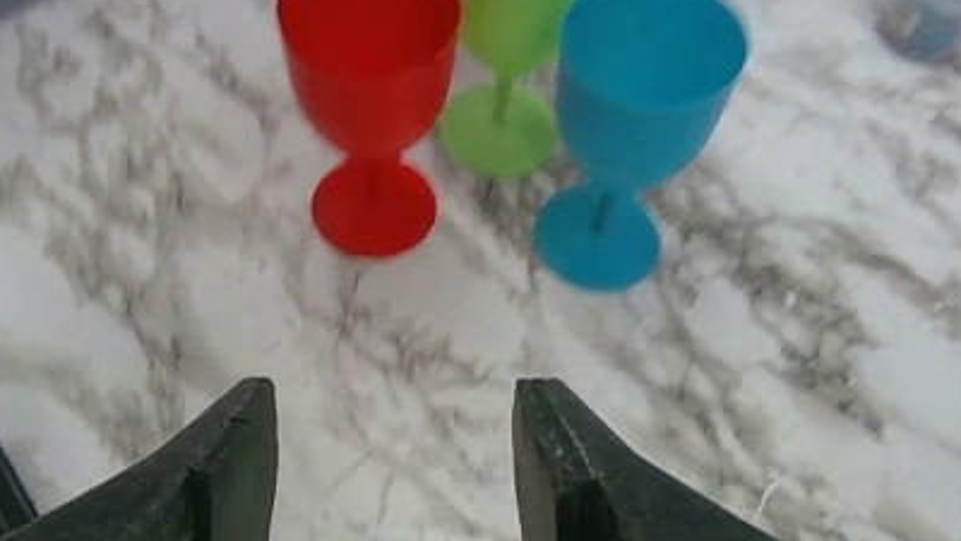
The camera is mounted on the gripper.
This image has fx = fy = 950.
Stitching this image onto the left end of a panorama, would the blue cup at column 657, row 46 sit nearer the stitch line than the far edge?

yes

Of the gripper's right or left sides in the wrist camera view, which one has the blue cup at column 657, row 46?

right

